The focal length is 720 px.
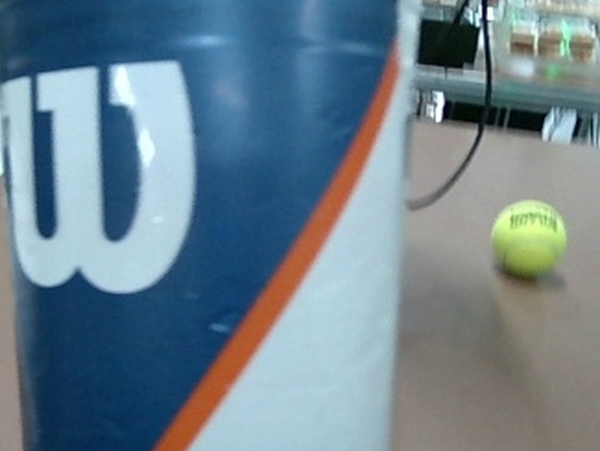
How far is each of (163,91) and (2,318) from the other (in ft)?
1.578

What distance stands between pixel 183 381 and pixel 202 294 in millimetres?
12

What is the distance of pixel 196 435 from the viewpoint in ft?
0.317

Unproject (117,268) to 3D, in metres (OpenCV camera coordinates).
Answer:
(-0.025, 0.006, 0.095)

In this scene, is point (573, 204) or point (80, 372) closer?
point (80, 372)

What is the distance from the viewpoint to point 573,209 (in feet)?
2.986

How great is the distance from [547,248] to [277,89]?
2.073 ft

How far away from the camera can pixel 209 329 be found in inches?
3.75

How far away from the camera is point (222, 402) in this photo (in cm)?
9.6

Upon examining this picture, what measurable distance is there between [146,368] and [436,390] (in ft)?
1.422

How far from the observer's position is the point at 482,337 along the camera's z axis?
58.2 centimetres

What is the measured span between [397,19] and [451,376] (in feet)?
1.489

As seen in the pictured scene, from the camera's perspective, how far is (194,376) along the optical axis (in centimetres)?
9.6

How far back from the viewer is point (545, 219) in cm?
69.0

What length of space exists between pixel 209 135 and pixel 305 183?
14mm

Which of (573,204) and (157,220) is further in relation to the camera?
(573,204)

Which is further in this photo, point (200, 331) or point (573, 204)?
point (573, 204)

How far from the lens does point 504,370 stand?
0.538 m

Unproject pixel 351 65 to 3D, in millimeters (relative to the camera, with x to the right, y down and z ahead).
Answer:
(7, -21, 97)

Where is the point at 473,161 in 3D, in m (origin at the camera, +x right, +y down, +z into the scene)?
(0.254, -0.093, 1.075)

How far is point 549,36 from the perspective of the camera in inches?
79.56
